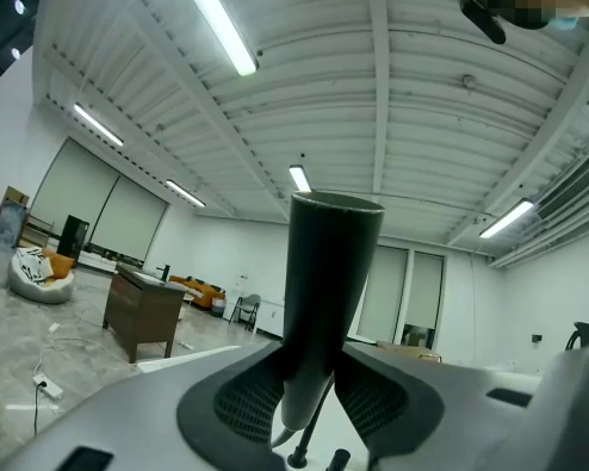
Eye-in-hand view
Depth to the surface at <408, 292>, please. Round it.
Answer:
Maybe 326 cm.
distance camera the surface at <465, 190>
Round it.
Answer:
Maybe 197 cm.
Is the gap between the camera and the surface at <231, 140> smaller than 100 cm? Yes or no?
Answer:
No.
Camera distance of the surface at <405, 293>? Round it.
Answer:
Close to 327 cm.
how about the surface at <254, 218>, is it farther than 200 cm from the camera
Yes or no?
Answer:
Yes.
